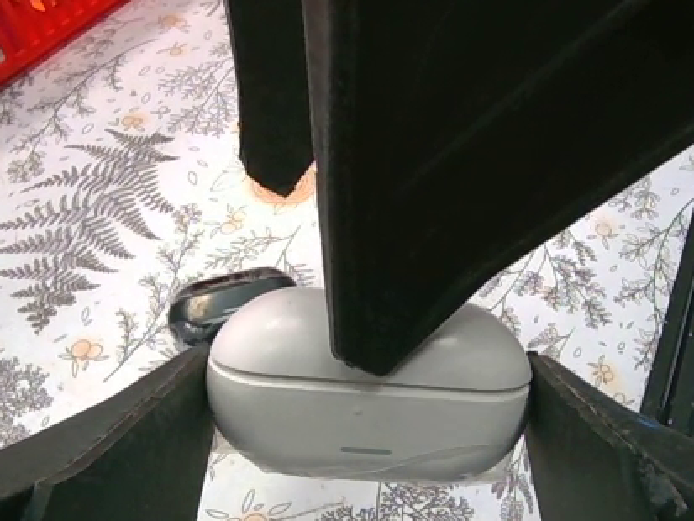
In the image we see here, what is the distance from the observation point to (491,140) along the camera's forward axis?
0.09m

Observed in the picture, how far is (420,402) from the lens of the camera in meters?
0.12

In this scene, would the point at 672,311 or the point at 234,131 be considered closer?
the point at 672,311

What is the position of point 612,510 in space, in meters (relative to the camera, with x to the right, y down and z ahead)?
(0.039, 0.036, 0.092)

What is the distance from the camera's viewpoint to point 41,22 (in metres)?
0.48

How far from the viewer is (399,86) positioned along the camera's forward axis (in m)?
0.09

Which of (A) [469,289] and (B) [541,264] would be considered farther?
(B) [541,264]

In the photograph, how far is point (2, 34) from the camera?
1.505 feet

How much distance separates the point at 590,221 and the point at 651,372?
0.10 metres

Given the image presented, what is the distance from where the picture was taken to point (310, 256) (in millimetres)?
376

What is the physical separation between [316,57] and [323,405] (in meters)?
0.07

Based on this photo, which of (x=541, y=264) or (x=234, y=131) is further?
(x=234, y=131)

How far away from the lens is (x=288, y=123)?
0.589 feet

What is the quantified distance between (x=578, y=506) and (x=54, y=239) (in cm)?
35.8

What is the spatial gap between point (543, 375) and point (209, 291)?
22.9 cm

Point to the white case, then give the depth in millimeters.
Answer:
[368,384], 125 millimeters

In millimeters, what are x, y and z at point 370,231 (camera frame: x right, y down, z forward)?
(4, -4, 99)

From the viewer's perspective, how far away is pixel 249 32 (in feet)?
0.54

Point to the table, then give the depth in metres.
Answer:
(56, 214), 0.405 metres
